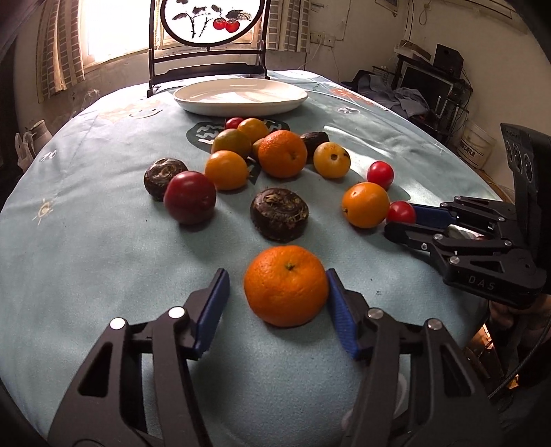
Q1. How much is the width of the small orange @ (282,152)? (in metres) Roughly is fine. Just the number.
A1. 0.04

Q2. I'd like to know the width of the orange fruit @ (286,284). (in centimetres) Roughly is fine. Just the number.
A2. 4

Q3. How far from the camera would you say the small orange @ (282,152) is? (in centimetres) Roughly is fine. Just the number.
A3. 18

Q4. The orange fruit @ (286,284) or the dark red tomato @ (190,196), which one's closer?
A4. orange fruit

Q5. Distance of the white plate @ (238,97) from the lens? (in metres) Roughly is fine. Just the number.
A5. 0.39

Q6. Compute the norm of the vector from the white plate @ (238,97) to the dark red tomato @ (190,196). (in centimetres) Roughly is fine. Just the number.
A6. 35

